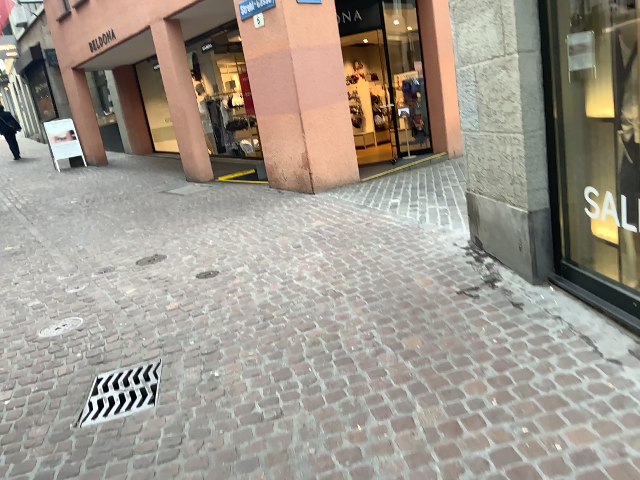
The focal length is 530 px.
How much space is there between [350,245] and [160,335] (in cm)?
180

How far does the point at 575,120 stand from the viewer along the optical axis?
2828 millimetres

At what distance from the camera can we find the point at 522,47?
9.51ft

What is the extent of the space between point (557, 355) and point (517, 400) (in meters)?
0.41

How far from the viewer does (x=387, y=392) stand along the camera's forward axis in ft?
7.91

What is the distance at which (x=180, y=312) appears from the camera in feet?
12.3

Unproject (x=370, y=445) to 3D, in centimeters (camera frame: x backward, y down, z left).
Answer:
(-210, 81, -22)

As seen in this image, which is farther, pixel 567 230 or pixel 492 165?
pixel 492 165

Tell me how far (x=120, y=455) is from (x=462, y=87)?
3.08 metres

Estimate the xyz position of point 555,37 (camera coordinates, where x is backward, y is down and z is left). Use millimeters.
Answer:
(-2877, -1098, -1304)

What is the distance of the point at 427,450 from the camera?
2.01 metres

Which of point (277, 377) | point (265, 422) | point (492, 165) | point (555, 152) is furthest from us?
point (492, 165)

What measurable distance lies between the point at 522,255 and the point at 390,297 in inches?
33.8

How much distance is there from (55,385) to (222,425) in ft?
3.97

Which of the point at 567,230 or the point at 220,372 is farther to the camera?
the point at 567,230

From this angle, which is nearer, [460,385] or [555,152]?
[460,385]

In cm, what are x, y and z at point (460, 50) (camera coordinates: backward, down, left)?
(-363, -130, -99)

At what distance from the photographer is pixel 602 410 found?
2057 mm

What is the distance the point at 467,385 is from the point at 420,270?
1.50m

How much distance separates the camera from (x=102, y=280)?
470 cm

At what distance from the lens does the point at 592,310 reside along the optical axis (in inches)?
110

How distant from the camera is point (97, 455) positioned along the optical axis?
231cm

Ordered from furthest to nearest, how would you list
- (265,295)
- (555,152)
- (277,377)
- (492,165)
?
(265,295) → (492,165) → (555,152) → (277,377)
